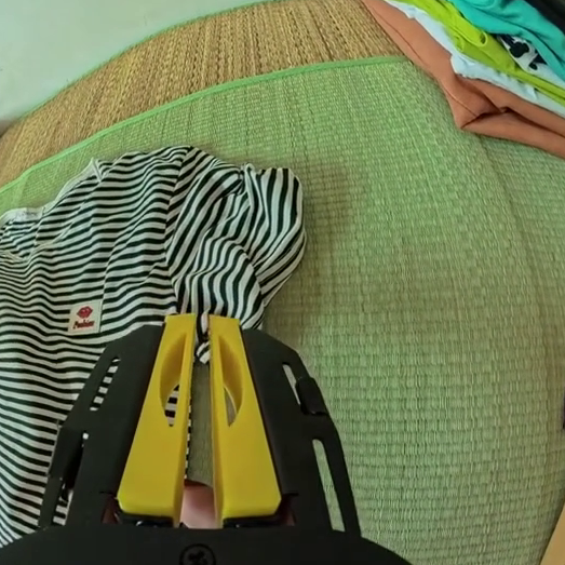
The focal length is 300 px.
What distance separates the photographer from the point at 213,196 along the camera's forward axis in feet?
0.855

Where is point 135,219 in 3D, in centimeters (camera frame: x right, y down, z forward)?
(-13.7, -6.4, 26.7)

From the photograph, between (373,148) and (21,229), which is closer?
(373,148)

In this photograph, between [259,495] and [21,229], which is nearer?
[259,495]

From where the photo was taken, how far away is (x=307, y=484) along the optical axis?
0.200ft

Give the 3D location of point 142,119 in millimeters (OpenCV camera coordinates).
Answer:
(-173, -228, 353)

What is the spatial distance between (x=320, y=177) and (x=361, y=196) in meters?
0.039

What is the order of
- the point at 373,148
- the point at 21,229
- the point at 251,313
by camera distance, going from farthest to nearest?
the point at 21,229 > the point at 373,148 > the point at 251,313

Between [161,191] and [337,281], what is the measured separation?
0.179 m

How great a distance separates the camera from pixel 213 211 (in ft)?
0.843

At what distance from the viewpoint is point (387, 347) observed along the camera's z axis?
0.662 ft

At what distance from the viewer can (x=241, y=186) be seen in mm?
259

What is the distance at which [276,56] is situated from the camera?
1.134 feet

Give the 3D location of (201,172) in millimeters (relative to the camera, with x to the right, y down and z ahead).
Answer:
(-72, -107, 275)

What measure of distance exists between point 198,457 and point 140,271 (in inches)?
6.43

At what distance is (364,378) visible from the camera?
0.197 metres

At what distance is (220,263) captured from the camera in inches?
8.97

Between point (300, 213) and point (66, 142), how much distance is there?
17.21 inches

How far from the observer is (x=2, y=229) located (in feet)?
1.107

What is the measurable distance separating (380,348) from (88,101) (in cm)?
59.3

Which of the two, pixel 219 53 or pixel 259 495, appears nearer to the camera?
pixel 259 495

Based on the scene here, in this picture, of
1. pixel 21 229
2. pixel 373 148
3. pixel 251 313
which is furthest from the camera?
pixel 21 229
